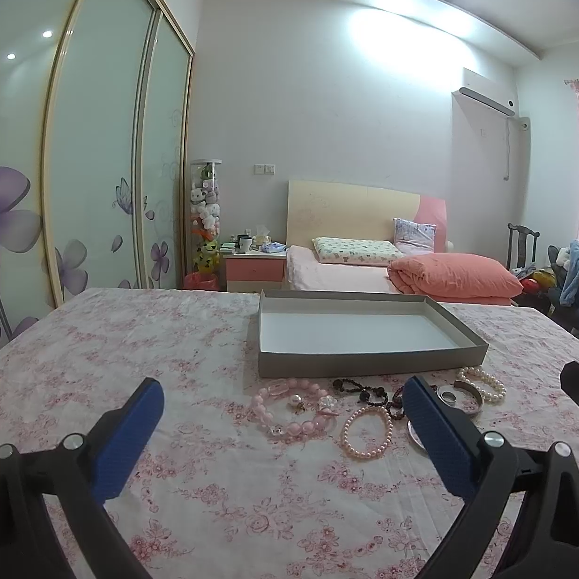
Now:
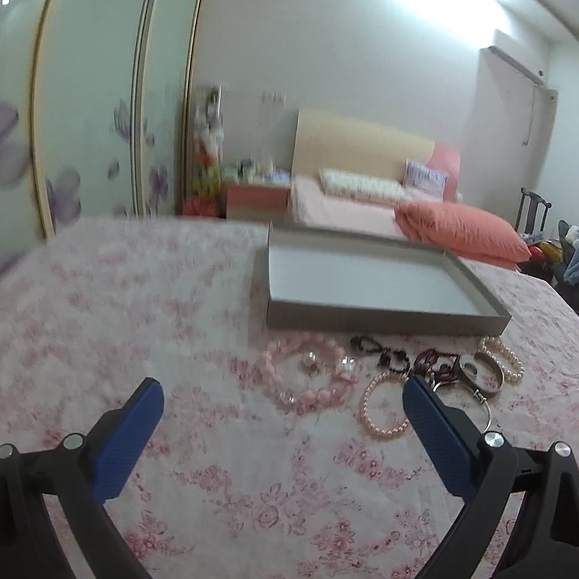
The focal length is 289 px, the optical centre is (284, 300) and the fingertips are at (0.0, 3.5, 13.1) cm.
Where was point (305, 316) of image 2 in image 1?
[291, 365]
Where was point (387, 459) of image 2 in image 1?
[367, 476]
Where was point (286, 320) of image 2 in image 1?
[275, 370]
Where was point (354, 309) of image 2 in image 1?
[337, 355]
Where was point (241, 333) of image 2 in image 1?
[237, 383]
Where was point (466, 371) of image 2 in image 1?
[444, 399]
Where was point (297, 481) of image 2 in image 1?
[285, 496]
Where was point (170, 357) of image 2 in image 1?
[176, 403]
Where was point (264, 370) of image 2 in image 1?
[257, 410]
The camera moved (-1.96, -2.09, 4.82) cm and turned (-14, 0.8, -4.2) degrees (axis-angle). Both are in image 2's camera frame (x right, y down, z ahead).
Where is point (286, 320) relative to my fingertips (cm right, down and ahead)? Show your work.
Same point in image 1: (275, 370)
Lens distortion: too large to triangulate
Depth ≈ 28.0 cm
Right of the camera = (x - centre x) × depth / focal length = (286 - 284) × 28.0 / 289 = 0.2 cm
Down from the camera = (y - centre y) × depth / focal length = (320 - 300) × 28.0 / 289 = 1.9 cm
Offset = (right, down, depth) - fingertips = (0.2, 1.9, 28.0) - (0.0, 3.5, 13.1) = (0.2, -1.6, 14.9) cm
If I closed now, would that point be between the fingertips? no
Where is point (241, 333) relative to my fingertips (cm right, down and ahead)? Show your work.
Same point in image 1: (237, 383)
Lens distortion: too large to triangulate
Depth ≈ 27.5 cm
Right of the camera = (x - centre x) × depth / focal length = (241 - 284) × 27.5 / 289 = -4.1 cm
Down from the camera = (y - centre y) × depth / focal length = (333 - 300) × 27.5 / 289 = 3.1 cm
Offset = (right, down, depth) - fingertips = (-4.1, 3.1, 27.5) - (0.0, 3.5, 13.1) = (-4.1, -0.4, 14.4) cm
If I closed now, would that point be between the fingertips? no
